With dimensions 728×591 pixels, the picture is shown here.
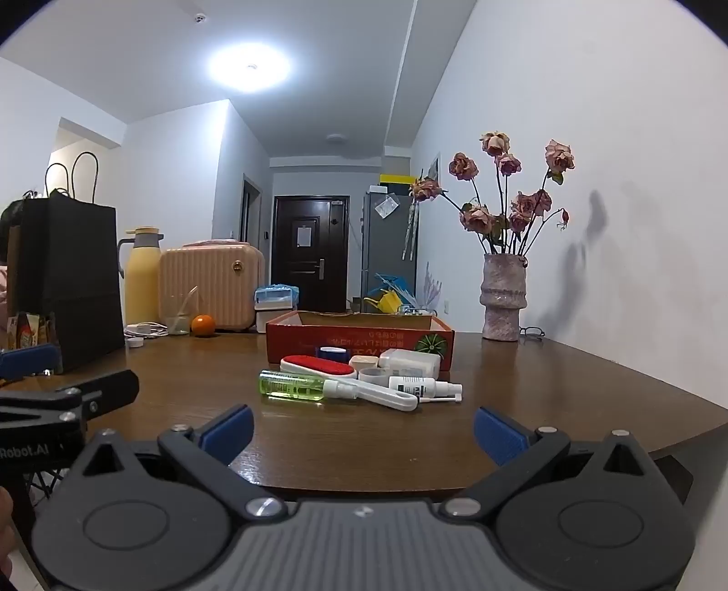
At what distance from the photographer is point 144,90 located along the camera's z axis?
6.792ft

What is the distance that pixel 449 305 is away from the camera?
2.15m

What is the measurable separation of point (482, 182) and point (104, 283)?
5.291 ft

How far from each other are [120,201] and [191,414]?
360.3cm

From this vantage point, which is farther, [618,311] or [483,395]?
[618,311]

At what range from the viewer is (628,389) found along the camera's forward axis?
1.444ft

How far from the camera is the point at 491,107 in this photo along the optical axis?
128.3 cm

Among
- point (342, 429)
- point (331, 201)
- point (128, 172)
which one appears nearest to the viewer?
point (342, 429)

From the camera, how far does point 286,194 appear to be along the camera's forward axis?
15.946ft

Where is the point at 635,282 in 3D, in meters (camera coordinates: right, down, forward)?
(0.588, -0.100, 0.561)

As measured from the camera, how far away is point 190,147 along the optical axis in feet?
8.72

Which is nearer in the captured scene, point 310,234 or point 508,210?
point 508,210

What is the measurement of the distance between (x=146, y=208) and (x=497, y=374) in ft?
11.36

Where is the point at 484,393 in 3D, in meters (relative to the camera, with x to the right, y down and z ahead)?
(0.170, 0.092, 0.457)

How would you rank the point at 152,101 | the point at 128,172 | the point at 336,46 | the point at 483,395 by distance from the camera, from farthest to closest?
1. the point at 128,172
2. the point at 152,101
3. the point at 336,46
4. the point at 483,395

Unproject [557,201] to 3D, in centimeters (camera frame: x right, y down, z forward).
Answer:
(58.7, -39.0, 86.5)

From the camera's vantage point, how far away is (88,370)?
44.1 cm

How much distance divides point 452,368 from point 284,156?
4873 mm

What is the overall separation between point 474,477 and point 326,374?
251mm

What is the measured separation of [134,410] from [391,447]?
0.990 ft

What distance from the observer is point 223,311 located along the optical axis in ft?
2.76

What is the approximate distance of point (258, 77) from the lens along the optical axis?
2.30m

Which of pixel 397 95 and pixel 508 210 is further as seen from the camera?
pixel 397 95
